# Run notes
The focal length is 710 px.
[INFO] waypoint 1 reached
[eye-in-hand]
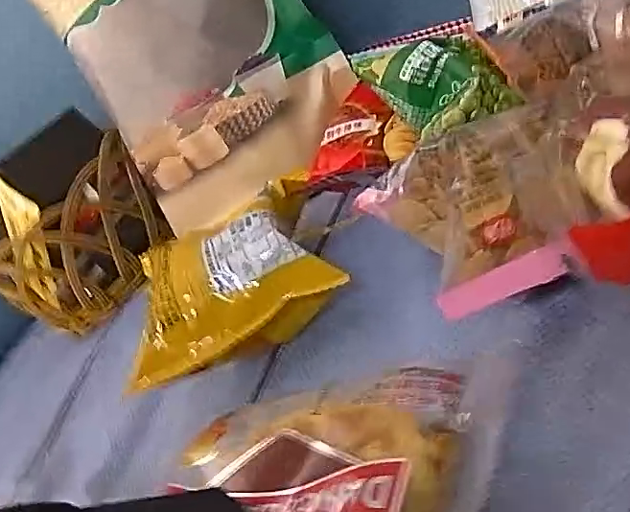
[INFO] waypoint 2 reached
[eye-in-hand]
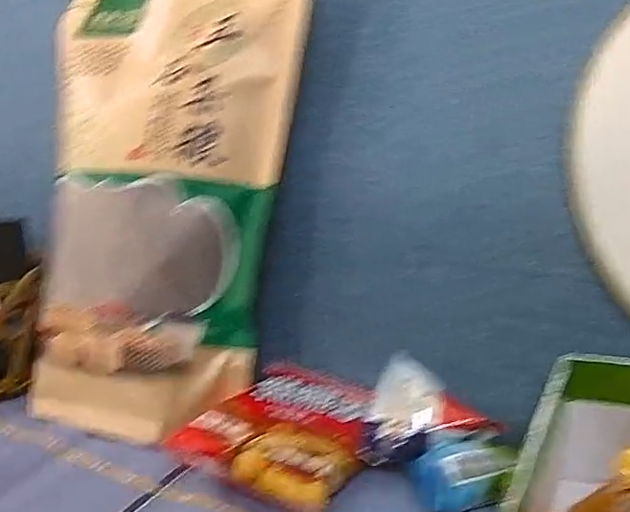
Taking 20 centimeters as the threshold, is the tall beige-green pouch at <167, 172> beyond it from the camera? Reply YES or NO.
YES
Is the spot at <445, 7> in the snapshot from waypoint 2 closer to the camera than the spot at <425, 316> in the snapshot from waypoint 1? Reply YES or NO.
NO
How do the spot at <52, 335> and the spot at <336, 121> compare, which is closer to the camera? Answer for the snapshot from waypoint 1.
spot at <336, 121>
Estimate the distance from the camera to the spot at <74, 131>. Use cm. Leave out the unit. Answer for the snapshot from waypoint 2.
42.1
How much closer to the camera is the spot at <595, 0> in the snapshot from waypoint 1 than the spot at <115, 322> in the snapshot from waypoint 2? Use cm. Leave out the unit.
19.9
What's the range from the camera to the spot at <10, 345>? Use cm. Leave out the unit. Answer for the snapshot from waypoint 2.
43.1
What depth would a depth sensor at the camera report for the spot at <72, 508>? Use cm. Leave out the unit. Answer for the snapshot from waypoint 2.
32.1
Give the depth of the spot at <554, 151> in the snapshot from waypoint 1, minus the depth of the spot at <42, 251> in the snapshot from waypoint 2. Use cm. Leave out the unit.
-32.1
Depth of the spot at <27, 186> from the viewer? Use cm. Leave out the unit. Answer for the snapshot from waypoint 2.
51.6
